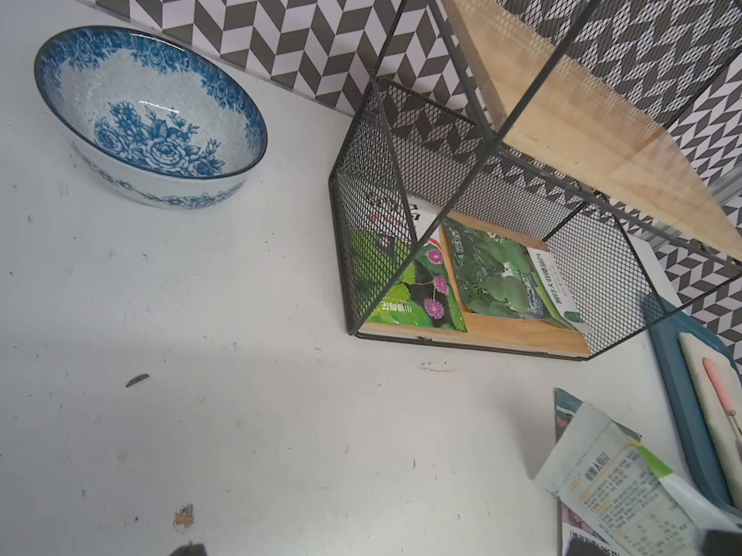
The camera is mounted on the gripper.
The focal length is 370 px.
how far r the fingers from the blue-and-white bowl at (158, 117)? 29.0 centimeters
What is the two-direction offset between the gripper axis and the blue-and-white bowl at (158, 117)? 14.0 centimeters left, 9.6 centimeters up
